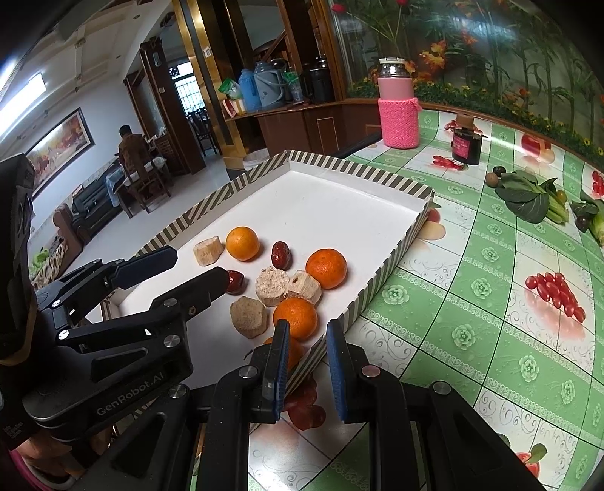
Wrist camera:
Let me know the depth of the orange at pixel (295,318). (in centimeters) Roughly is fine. Around 15 centimeters
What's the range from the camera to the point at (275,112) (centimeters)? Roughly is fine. Around 123 centimeters
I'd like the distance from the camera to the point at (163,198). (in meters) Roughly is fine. Around 2.72 meters
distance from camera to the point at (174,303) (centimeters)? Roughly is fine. Around 10 centimeters
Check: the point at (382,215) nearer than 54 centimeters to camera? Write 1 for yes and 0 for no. 1
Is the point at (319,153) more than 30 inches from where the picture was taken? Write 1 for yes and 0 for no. 1
